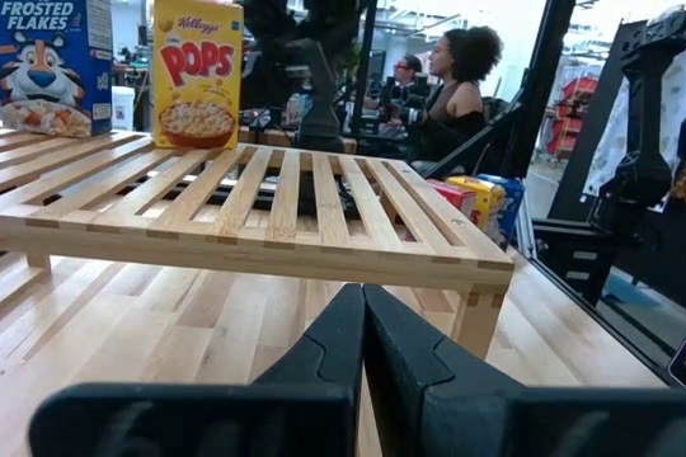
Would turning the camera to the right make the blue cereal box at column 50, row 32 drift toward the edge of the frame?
yes
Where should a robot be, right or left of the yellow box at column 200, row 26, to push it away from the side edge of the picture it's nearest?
left
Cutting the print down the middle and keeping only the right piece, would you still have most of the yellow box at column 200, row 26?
no
